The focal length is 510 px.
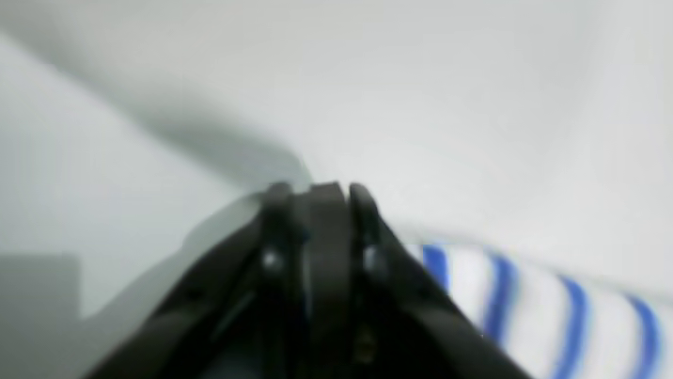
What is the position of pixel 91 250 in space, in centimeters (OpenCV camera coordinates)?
(-5.2, 1.3, 10.6)

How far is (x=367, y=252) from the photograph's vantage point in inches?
3.68

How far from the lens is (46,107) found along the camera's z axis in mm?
108

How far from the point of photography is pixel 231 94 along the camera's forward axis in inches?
4.58

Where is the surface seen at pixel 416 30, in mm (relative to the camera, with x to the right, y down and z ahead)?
(19, -37, 126)

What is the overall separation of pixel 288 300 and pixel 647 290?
3.67 inches

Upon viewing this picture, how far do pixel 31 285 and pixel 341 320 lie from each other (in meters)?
0.067

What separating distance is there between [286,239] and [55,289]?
5.3 centimetres

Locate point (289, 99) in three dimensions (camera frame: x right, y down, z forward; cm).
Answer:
(-1.1, -2.0, 11.8)

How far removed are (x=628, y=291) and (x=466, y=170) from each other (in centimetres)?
5.1

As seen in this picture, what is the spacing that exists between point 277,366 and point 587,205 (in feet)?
0.280

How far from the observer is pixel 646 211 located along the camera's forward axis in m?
0.131

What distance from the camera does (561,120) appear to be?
0.129 m

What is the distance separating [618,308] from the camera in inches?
4.98

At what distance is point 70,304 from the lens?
0.104 meters

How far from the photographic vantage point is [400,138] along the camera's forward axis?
0.122m

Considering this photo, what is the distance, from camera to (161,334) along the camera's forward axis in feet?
0.237

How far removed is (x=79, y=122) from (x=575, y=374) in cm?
12.8
